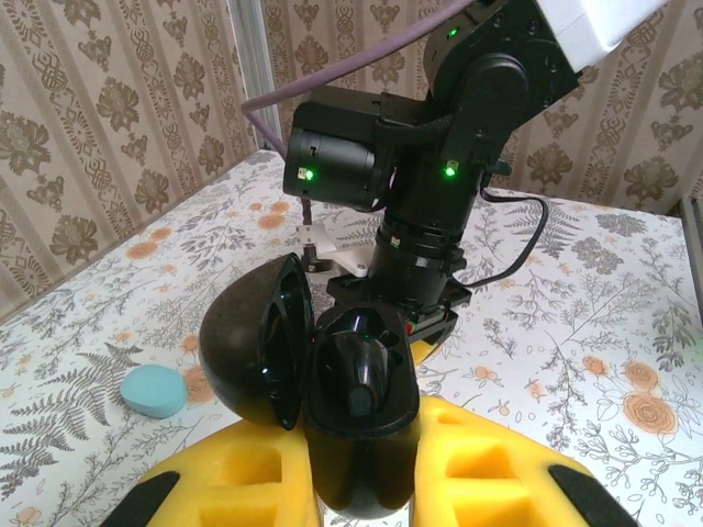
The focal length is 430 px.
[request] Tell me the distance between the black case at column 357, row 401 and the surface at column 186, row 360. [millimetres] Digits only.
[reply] 411
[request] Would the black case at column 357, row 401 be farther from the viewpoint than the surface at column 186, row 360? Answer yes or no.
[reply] no
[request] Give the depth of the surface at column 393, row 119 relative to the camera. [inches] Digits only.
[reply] 9.8
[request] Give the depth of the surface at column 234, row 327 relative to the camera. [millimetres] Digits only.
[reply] 69
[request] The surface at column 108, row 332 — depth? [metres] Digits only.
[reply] 0.469
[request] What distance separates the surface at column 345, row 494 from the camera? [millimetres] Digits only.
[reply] 71
